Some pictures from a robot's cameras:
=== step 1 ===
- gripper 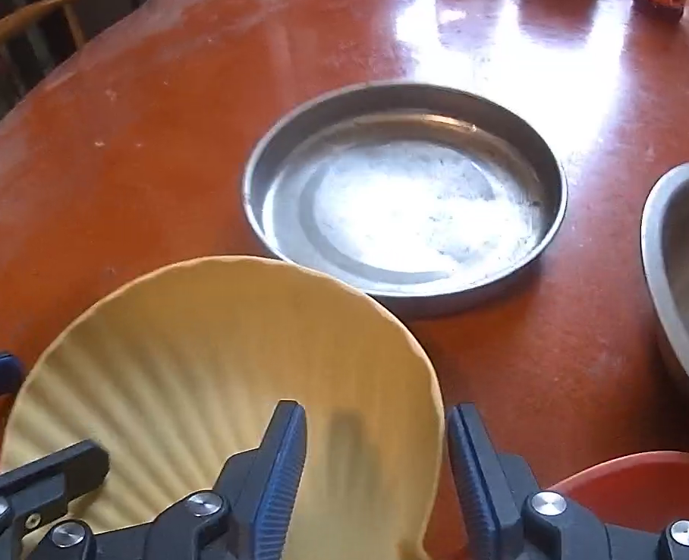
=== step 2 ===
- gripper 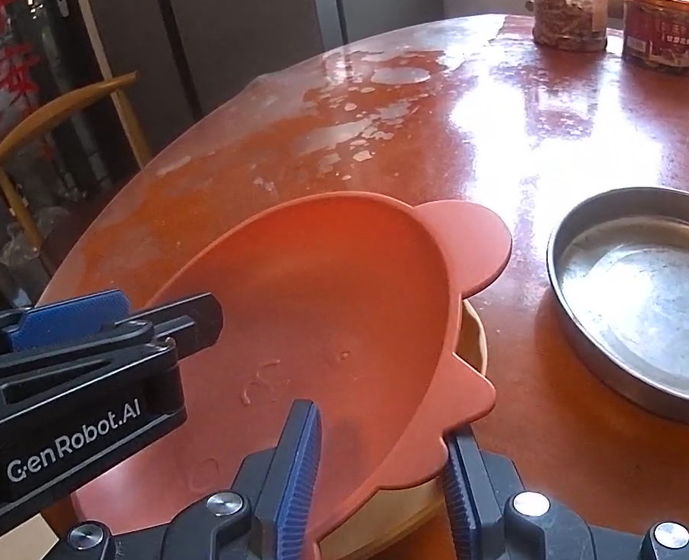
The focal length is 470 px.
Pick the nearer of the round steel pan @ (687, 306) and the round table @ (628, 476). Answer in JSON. {"value": "round table"}
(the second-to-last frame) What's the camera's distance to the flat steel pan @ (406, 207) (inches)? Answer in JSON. {"value_in": 8.2}
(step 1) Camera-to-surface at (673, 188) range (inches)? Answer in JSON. {"value_in": 5.8}
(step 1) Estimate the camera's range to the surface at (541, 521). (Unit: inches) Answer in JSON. {"value_in": 2.7}
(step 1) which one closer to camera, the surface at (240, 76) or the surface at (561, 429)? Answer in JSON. {"value": "surface at (561, 429)"}
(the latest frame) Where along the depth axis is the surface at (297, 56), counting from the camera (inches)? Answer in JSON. {"value_in": 36.5}
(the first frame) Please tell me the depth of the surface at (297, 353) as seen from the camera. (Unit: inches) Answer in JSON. {"value_in": 6.2}
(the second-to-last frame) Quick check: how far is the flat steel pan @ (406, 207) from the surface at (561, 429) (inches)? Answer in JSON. {"value_in": 4.6}
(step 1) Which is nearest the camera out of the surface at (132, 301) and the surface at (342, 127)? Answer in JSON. {"value": "surface at (132, 301)"}
